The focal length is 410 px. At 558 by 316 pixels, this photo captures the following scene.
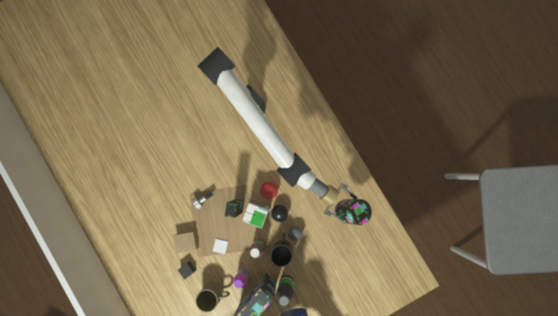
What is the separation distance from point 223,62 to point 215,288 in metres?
0.834

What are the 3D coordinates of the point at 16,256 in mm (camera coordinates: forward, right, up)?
(2300, -1465, -550)

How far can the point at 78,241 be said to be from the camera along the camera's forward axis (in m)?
1.571

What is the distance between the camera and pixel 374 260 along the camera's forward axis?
157.2 centimetres

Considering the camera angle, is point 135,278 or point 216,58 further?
point 135,278

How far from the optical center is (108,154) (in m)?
1.648

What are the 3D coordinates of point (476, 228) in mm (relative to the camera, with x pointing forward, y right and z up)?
(2164, 1036, -369)

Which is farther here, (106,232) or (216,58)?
(106,232)

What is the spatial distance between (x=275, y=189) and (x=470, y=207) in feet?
3.958

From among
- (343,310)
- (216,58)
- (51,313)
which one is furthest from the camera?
(51,313)

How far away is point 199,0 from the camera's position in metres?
1.651

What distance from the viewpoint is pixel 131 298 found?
1619 mm

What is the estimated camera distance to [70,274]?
4.661 ft

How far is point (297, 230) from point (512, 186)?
93.4 cm

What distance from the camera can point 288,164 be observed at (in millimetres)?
1313

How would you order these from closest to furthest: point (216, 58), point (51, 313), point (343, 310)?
point (216, 58), point (343, 310), point (51, 313)

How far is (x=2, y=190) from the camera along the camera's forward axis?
2.320 meters

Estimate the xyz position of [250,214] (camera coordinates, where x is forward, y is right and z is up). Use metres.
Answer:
(1.473, -0.102, -0.204)

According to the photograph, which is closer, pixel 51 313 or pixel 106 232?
pixel 106 232

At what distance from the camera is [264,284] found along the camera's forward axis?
1.447 m

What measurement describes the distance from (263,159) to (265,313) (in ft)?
1.949

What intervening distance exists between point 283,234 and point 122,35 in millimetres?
1025

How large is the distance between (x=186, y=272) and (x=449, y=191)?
1421 mm
